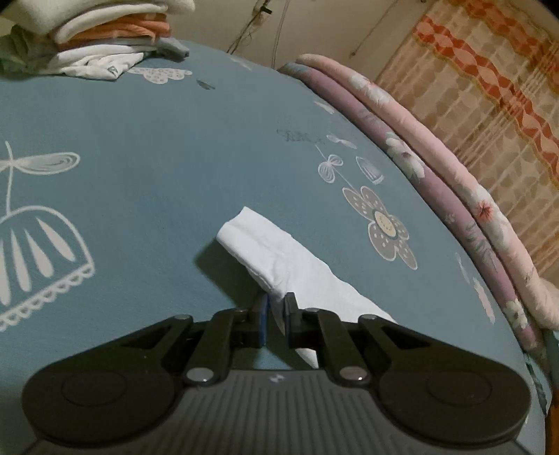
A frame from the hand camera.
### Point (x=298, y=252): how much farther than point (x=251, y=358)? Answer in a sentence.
Point (x=298, y=252) is farther by 2.0 inches.

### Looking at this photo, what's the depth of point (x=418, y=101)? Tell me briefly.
About 72.8 inches.

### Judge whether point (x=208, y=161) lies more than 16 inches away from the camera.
no

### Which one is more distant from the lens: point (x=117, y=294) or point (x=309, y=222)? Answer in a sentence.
That's point (x=309, y=222).

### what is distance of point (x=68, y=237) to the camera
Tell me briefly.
5.0 inches from the camera.

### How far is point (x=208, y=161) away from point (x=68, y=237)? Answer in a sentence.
I get 6.1 inches.

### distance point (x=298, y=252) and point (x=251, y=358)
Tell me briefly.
Around 3.4 inches, point to point.

